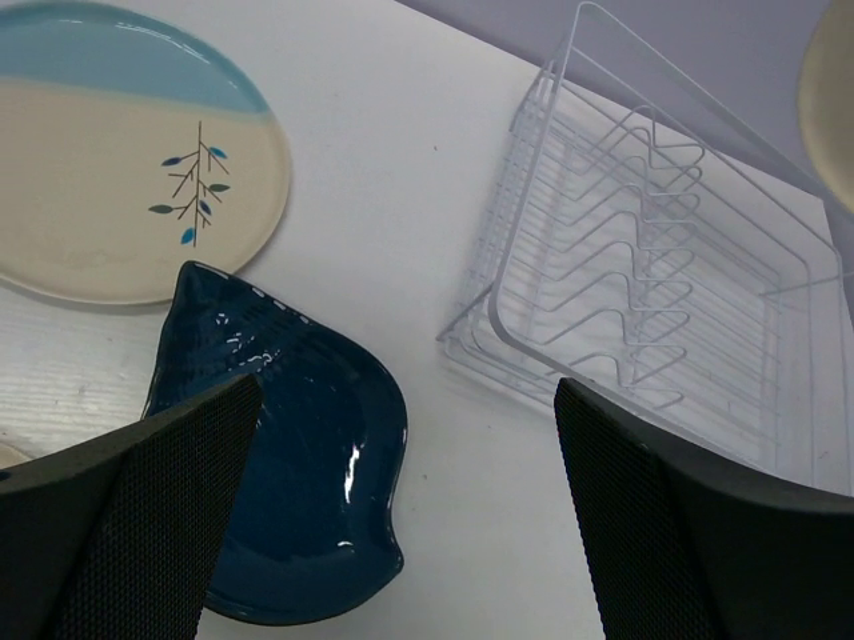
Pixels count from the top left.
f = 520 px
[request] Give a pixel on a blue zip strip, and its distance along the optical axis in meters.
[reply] There isn't a blue zip strip in this view.
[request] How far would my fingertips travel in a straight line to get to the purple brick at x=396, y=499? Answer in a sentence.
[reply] I can't see the purple brick here.
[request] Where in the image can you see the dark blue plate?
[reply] x=287, y=467
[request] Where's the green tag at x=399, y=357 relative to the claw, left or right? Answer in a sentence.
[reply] This photo doesn't show any green tag.
